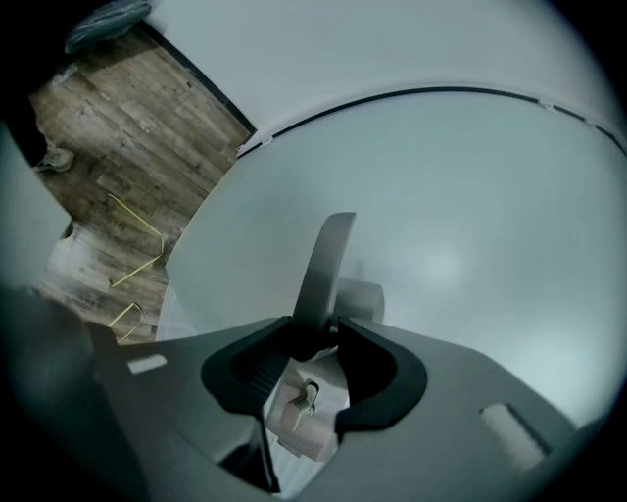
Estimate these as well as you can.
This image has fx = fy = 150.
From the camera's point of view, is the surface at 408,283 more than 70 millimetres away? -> yes
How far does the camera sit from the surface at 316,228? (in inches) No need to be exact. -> 9 inches
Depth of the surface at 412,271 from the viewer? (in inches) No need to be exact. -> 6 inches
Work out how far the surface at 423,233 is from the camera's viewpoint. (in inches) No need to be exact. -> 6 inches
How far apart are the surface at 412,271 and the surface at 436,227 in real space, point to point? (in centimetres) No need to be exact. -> 6 centimetres
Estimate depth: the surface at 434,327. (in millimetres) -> 111 millimetres
